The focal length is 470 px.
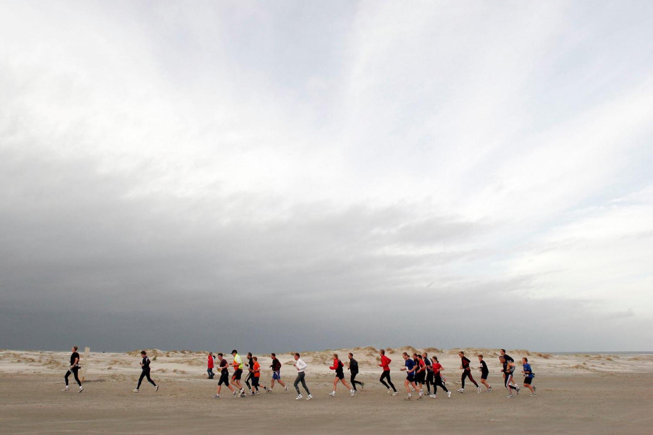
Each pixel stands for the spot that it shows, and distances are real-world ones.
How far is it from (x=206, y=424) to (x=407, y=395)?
433 inches

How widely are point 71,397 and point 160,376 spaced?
1049 centimetres

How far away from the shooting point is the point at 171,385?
81.7 feet

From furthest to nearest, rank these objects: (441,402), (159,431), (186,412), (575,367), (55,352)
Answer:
(55,352)
(575,367)
(441,402)
(186,412)
(159,431)

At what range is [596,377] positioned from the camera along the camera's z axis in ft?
107

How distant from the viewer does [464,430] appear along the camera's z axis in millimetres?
12445

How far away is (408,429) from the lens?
41.9ft

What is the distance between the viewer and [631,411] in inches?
632

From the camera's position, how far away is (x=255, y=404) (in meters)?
18.4

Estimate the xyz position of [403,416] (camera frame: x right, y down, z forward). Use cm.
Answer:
(246, 641, 1515)

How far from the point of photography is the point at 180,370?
110ft

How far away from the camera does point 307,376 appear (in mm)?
31672

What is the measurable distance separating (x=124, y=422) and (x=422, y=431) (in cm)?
833

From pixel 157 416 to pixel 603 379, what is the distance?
95.6 ft

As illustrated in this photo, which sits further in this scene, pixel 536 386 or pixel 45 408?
pixel 536 386

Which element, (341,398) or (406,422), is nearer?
(406,422)

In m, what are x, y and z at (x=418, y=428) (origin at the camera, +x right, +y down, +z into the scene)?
(2.52, 5.76, 12.86)

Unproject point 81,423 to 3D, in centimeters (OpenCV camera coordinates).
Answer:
(-686, 575, 1318)

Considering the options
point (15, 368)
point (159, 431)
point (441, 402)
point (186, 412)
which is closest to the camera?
point (159, 431)

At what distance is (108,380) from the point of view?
2630 centimetres

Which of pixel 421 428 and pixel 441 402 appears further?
pixel 441 402

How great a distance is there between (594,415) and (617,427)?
255 centimetres

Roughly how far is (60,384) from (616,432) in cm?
2467
